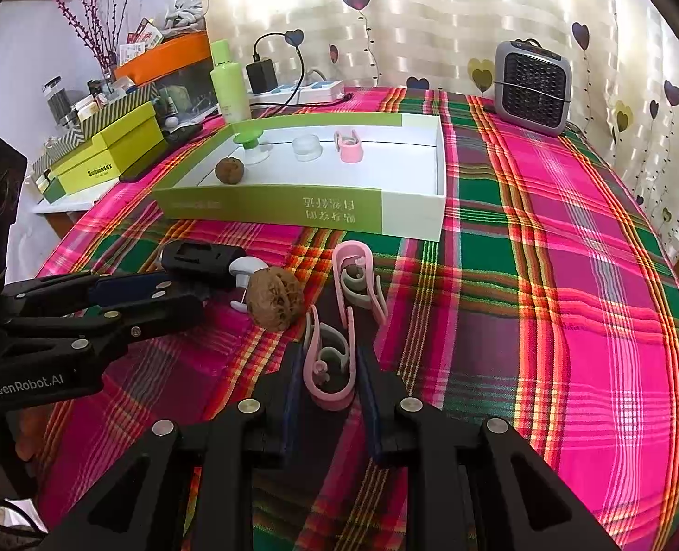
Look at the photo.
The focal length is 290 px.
Camera distance of the pink clip at pixel (330, 367)? No need to be exact.
The scene depth at the pink clip at pixel (330, 367) is 11 cm.
Camera-to-counter at pixel (560, 293) range? No need to be exact.
Relative to the camera, the counter at pixel (560, 293) sits at a depth of 14 cm.
Depth order question: does the spot at pixel (282, 210) come after the spot at pixel (513, 335) going away from the camera? (Y/N)
Y
I need to know: is the spot at pixel (303, 463) over 20 cm from the camera? (Y/N)
N
For my depth test, please say which of the spot at pixel (501, 263) and the spot at pixel (294, 300) is the farther object.
Checking the spot at pixel (501, 263) against the spot at pixel (294, 300), the farther from the camera turns out to be the spot at pixel (501, 263).
